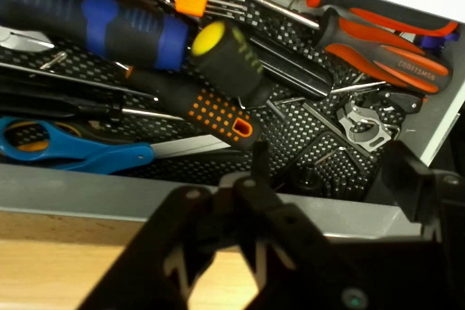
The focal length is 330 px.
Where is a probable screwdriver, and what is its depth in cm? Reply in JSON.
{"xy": [389, 15], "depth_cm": 21.3}
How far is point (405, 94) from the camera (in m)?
0.28
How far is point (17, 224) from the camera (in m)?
0.18
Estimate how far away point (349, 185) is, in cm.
33.7
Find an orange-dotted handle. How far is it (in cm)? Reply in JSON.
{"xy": [381, 53], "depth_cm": 23.5}
